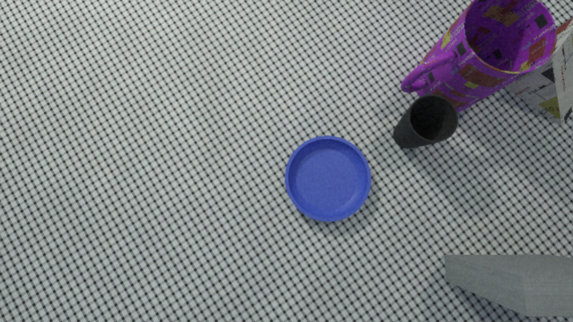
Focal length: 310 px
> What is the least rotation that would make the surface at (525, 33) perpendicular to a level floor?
around 0 degrees
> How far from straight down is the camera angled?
around 10 degrees
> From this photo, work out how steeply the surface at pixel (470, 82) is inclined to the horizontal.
around 90 degrees
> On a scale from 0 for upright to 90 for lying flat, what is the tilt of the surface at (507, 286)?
around 0 degrees
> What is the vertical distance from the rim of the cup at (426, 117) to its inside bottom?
around 65 mm
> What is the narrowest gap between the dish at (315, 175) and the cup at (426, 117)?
around 43 mm
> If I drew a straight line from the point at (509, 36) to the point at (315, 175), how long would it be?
around 248 mm
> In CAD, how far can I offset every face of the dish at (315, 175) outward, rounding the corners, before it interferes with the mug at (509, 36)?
around 78 mm
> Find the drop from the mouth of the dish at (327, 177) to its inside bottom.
around 12 mm
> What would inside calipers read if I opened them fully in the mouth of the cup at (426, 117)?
around 45 mm
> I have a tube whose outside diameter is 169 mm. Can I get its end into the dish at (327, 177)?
nope
